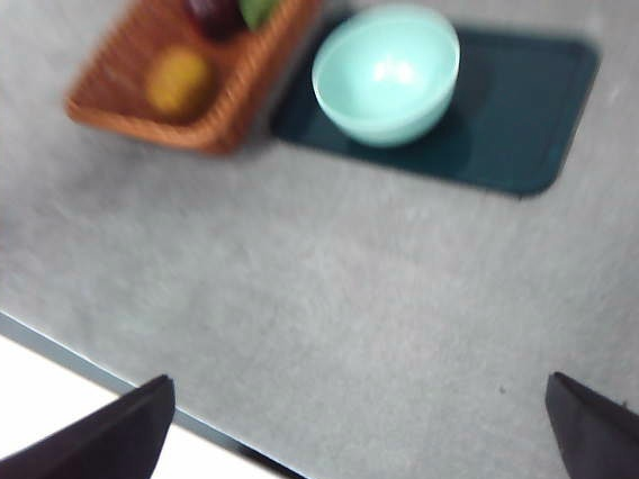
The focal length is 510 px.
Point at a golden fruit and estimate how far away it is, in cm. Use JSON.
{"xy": [177, 79], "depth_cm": 46.4}
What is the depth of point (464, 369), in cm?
35.4
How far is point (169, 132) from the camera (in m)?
0.432
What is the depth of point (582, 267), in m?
0.361
